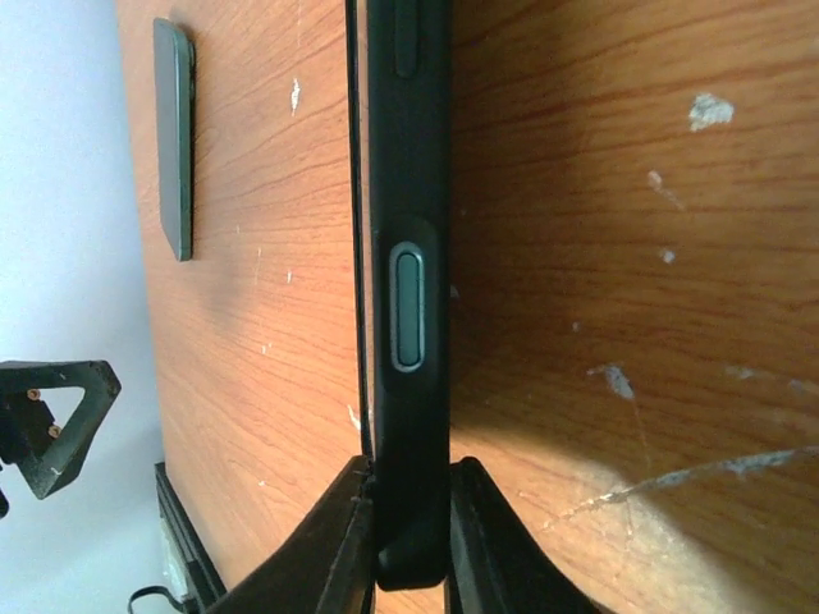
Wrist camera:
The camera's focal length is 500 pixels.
| measured depth of the phone @ (399, 39) | 2.6 inches |
| the phone @ (399, 39) in-plane fingertip correction | left 0.1 inches, up 2.9 inches |
